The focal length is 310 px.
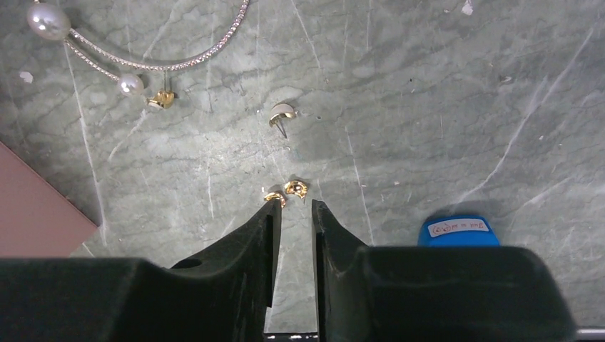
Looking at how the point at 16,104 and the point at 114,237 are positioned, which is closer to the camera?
the point at 16,104

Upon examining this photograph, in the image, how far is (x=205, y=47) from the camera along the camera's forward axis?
0.485 ft

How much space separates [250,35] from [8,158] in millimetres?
172

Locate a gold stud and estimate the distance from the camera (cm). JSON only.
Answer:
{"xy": [283, 114], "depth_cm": 15.4}

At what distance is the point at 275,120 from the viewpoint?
155mm

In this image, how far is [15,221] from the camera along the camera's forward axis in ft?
0.58

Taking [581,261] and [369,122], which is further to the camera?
[581,261]

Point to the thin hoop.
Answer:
(157, 67)

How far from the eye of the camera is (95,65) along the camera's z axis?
0.15 m

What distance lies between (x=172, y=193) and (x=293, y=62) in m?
0.11

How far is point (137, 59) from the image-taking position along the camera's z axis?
0.506ft

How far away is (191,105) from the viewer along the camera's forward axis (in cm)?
16.3

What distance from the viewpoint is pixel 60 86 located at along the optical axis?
0.17 meters

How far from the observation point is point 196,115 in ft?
0.54

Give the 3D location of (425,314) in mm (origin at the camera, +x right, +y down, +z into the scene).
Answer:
(12, 14, 30)

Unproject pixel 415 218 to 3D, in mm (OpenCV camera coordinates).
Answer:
(63, 28, 180)

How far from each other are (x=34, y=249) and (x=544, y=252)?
298 mm

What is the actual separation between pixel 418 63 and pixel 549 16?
2.09 inches

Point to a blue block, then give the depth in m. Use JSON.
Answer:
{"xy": [456, 231], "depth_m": 0.163}

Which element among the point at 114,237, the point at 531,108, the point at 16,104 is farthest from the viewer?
the point at 114,237
